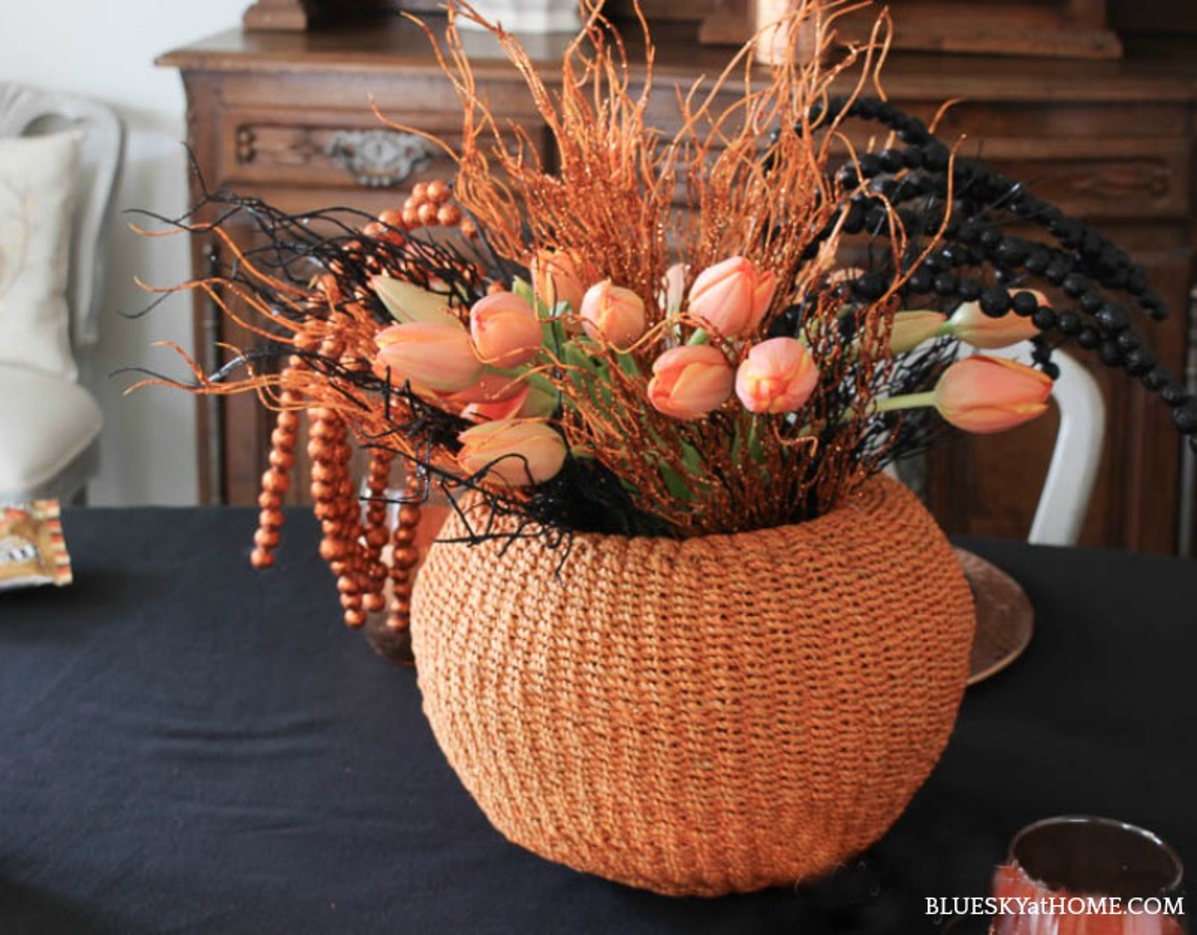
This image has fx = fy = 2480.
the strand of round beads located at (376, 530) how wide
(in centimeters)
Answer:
About 1.5 cm.
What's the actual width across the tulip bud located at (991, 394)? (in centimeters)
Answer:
Close to 4.0 cm.
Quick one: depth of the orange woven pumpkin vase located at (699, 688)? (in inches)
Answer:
I'd estimate 52.3 in.
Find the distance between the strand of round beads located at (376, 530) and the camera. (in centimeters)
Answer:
Somewhere near 160.2 cm.
